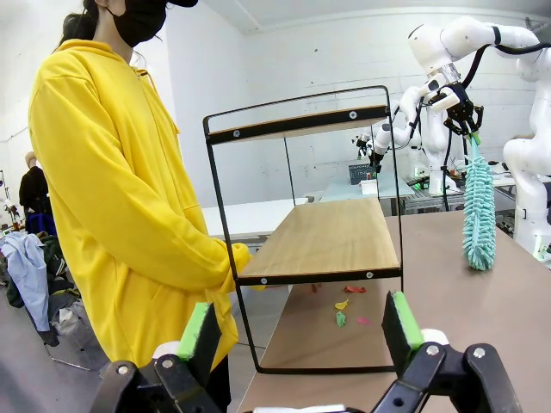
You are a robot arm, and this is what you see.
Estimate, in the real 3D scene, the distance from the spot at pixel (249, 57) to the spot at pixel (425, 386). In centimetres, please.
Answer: 380 centimetres.
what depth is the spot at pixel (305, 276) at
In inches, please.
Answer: 14 inches.
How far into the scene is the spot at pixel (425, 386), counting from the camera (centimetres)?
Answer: 8 centimetres.
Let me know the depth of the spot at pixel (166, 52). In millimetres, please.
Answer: 1725 millimetres.
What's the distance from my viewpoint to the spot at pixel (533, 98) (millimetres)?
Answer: 2691 millimetres.
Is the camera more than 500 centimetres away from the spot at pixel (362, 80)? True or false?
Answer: False.
